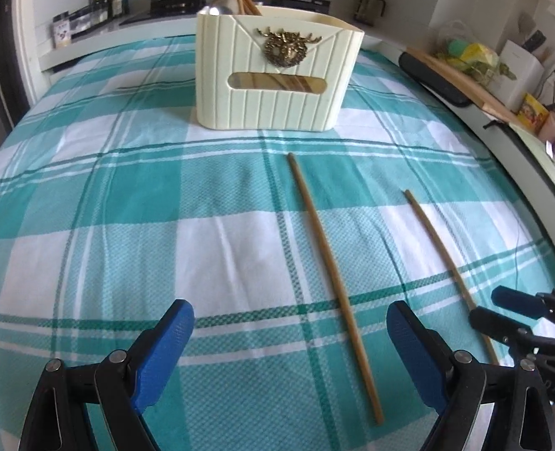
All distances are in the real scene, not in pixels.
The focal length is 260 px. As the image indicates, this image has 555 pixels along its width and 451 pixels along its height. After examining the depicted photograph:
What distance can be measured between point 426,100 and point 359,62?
0.188 meters

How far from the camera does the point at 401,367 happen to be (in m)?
0.134

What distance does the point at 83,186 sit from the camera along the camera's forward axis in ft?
0.613

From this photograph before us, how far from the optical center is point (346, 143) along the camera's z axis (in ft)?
0.880

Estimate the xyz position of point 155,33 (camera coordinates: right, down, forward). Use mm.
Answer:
(-316, -488, 461)

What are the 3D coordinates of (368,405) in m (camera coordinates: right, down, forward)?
(0.053, 0.107, 0.118)

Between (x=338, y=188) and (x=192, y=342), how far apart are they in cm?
17.1

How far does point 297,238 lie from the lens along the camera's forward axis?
18.5 centimetres

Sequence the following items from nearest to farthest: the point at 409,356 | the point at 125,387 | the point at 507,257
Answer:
the point at 125,387 → the point at 409,356 → the point at 507,257

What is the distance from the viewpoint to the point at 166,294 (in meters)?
0.146

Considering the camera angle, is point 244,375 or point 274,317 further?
point 274,317

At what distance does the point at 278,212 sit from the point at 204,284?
0.259 ft

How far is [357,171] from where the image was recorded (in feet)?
0.790

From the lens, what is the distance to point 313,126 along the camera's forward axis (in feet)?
0.875

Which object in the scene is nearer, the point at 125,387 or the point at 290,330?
the point at 125,387

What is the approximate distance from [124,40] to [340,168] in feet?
2.161

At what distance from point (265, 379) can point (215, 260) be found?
82 mm

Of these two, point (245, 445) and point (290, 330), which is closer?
point (245, 445)

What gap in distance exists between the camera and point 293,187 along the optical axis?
0.216 metres

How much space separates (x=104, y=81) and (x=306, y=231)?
0.439m

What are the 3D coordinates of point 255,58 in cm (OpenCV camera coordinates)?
(-2.1, -14.9, 19.5)

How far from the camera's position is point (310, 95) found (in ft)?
0.770

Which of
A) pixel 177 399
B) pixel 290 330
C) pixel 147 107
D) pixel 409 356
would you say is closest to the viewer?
pixel 409 356
